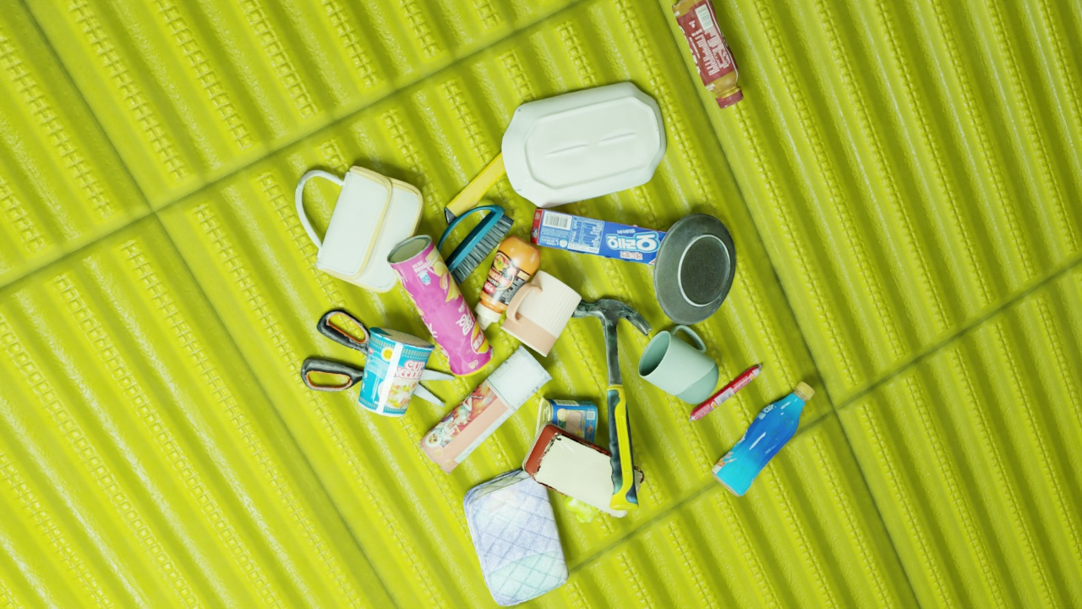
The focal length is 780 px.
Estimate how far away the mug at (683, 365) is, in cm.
123.9
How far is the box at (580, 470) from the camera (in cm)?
116.4
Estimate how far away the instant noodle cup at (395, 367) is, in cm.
111.4
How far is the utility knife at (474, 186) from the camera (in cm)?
116.0
